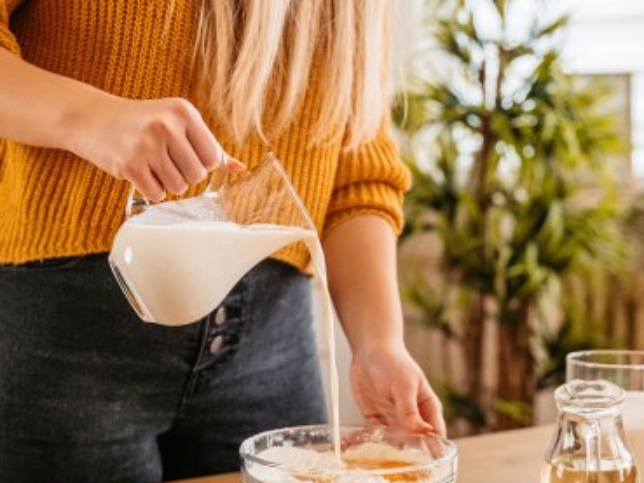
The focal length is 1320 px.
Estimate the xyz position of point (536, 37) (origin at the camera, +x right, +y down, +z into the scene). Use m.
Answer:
(0.48, -0.45, 2.93)

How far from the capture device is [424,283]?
3.22 m

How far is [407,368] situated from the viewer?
1.21m

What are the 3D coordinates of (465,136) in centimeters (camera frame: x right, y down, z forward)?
(33, -24, 308)

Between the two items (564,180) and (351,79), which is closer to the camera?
(351,79)

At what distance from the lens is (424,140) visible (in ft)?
11.0

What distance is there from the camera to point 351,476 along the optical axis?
0.99m

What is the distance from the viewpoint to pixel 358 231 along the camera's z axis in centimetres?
135

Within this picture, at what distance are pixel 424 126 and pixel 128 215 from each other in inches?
81.8

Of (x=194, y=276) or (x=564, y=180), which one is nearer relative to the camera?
(x=194, y=276)

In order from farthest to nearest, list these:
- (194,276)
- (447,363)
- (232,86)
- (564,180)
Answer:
(447,363) > (564,180) > (232,86) > (194,276)

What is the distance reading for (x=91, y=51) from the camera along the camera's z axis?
123 centimetres

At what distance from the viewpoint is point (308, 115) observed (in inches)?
51.9

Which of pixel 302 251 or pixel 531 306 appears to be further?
pixel 531 306

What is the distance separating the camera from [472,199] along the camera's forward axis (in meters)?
3.00

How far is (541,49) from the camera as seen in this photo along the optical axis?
3.08 meters

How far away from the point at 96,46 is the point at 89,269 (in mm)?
208

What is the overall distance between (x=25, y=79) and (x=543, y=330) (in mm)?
2155

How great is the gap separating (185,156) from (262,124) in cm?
37

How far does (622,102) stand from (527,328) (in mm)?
598

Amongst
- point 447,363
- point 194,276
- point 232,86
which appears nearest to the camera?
point 194,276

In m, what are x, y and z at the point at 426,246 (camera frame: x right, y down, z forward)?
(0.30, 0.01, 3.75)

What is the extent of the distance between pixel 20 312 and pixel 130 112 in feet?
1.12
